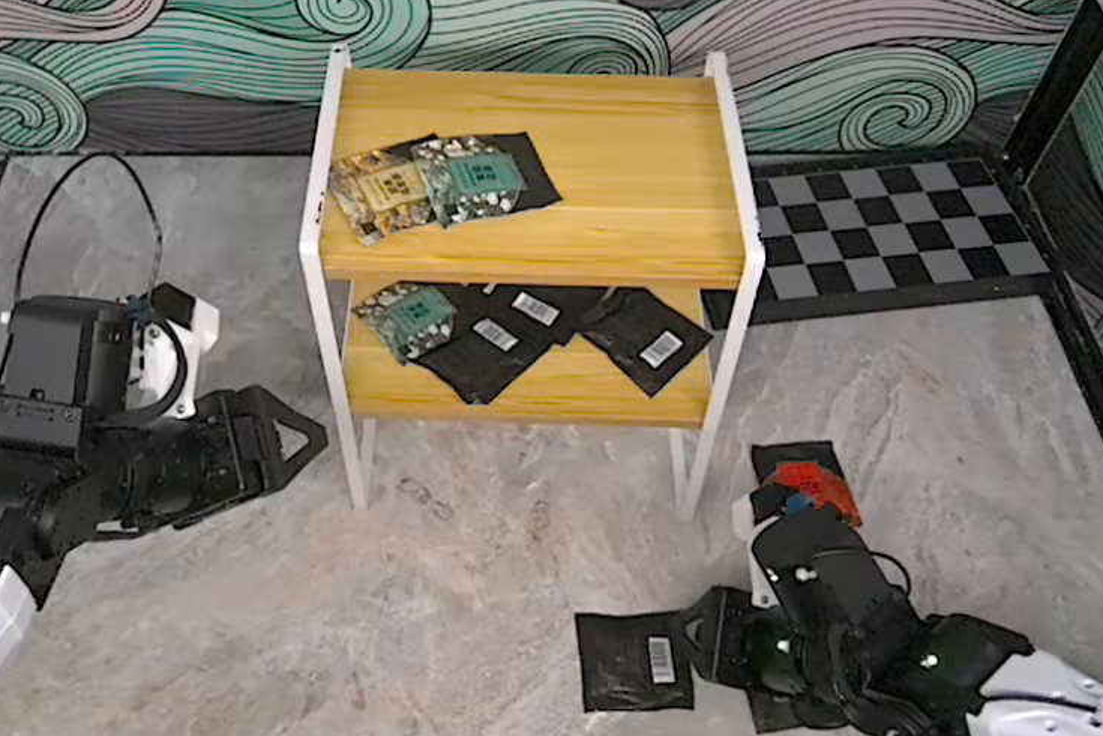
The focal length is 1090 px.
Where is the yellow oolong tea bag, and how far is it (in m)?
(381, 191), 0.743 m
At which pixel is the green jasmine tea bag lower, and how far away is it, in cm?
(411, 319), 88.6 cm
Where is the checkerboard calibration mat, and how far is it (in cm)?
(830, 233), 111.8 cm
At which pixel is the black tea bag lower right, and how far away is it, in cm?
(649, 335), 87.7 cm
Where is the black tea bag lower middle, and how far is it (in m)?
(617, 319), 0.886 m
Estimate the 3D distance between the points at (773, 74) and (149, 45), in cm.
67.8
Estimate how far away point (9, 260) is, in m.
1.151
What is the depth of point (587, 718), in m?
0.845
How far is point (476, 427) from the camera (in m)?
1.018
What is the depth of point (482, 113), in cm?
80.9
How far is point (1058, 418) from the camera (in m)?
1.023
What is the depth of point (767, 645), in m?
0.743
